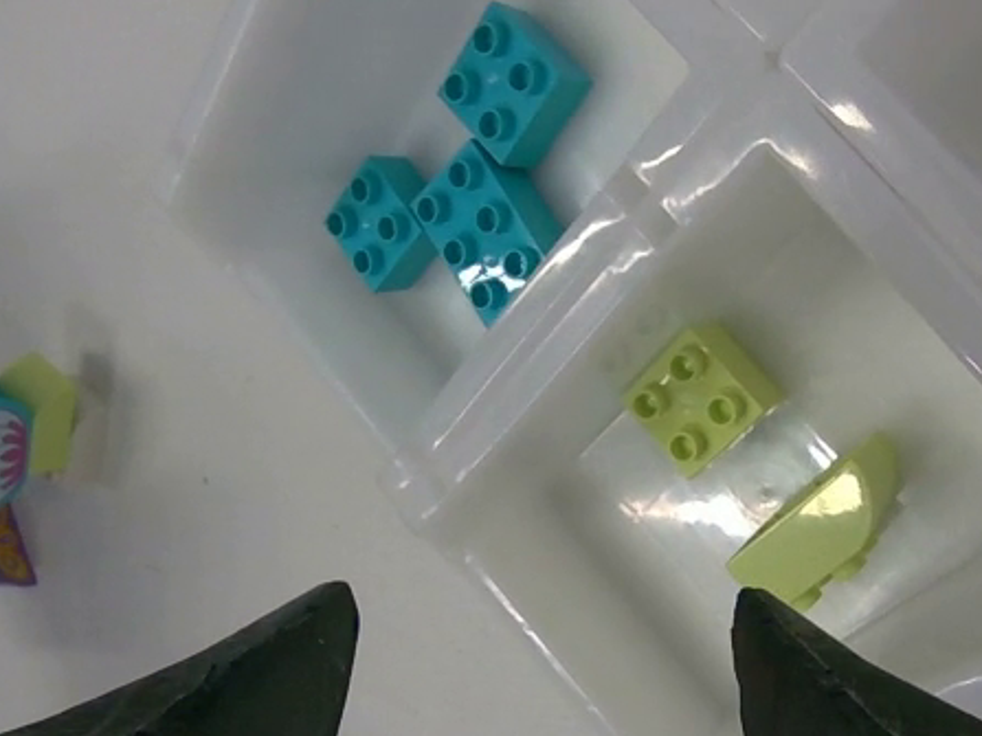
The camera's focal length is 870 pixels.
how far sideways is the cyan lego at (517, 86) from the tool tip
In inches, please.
left: 0.4 inches

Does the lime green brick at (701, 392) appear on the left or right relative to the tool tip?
right

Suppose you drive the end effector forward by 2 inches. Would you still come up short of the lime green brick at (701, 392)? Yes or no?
yes

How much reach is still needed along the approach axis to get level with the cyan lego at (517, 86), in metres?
0.159 metres

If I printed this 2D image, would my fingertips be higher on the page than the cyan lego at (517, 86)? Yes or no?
no

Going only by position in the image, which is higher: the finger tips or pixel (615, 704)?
the finger tips

